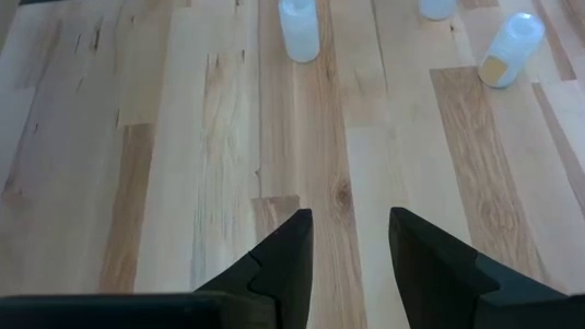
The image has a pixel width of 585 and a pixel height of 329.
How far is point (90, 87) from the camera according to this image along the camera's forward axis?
1.217 ft

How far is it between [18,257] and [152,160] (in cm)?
12.9

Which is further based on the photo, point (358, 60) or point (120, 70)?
point (120, 70)

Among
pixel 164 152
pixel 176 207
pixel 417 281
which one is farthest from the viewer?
pixel 164 152

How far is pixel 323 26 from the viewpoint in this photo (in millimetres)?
372

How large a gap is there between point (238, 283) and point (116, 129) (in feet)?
1.07

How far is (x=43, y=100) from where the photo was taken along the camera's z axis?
37.1cm

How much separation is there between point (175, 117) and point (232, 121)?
5.6 cm

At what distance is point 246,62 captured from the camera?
1.187 ft

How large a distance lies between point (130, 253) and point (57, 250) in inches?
2.47

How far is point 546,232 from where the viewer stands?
25.9 centimetres

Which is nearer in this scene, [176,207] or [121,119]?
[176,207]

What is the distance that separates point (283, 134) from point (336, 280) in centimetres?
13.4

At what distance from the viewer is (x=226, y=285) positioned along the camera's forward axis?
0.06 meters

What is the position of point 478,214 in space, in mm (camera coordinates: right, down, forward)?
(148, 40, 271)

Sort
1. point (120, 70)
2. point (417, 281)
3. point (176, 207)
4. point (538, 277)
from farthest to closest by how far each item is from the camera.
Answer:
1. point (120, 70)
2. point (176, 207)
3. point (538, 277)
4. point (417, 281)

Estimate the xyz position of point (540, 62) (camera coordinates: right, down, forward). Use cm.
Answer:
(24.0, -9.8, 32.2)

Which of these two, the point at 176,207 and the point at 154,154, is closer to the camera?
the point at 176,207

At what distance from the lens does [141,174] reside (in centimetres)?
32.2

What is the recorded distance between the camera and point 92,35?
1.321ft

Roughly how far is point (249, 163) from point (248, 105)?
2.41 inches

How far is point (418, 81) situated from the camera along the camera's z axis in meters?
0.33

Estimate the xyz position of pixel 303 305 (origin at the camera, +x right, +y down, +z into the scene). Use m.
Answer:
(0.003, 0.034, 0.085)
